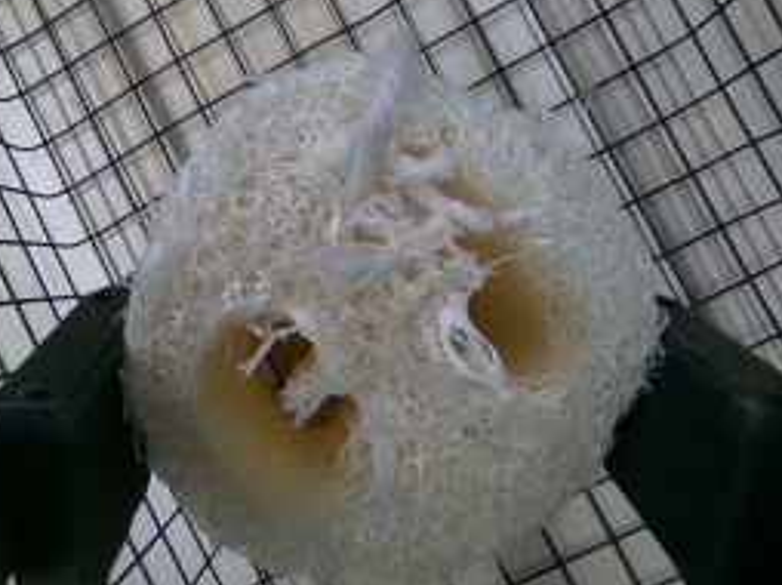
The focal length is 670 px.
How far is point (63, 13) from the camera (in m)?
0.164
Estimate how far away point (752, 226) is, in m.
0.145
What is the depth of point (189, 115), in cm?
16.0
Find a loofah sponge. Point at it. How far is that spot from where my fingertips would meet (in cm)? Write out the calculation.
Where the fingertips would meet: at (359, 309), depth ≈ 11.2 cm
Loofah sponge: at (392, 315), depth ≈ 6.5 cm
Ahead = object depth - fingertip depth = 6.5 - 11.2 = -4.7 cm
Right of the fingertips ≈ 0.0 cm
Down from the fingertips ≈ -0.2 cm
Straight-line distance = sqrt(ahead^2 + right^2 + down^2) = sqrt((-4.7)^2 + 0.0^2 + (-0.2)^2) = 4.7 cm
